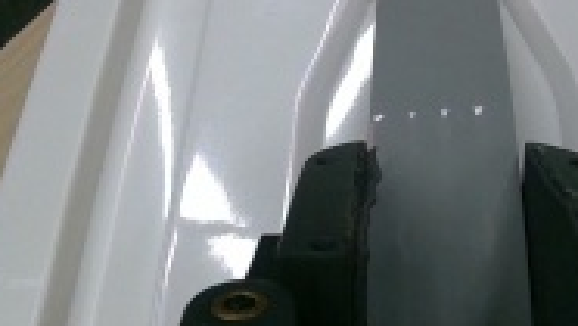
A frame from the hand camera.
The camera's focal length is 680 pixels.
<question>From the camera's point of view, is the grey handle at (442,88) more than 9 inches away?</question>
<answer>no</answer>
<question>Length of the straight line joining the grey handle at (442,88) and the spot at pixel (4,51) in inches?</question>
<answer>About 16 inches.</answer>
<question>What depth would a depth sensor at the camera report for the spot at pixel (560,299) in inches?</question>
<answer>That's 3 inches.</answer>
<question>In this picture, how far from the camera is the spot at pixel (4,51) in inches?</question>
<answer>I'd estimate 18 inches.</answer>
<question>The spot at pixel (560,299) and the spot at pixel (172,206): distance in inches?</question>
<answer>The distance is about 3 inches.</answer>
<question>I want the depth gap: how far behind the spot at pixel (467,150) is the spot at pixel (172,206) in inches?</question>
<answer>Close to 1 inch.</answer>
